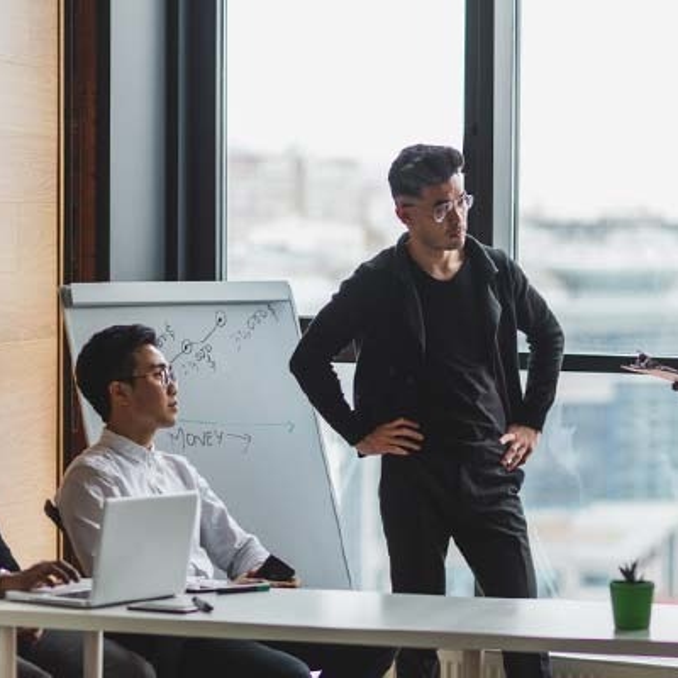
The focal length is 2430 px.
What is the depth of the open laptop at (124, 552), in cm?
464.0
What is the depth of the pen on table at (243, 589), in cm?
501.0
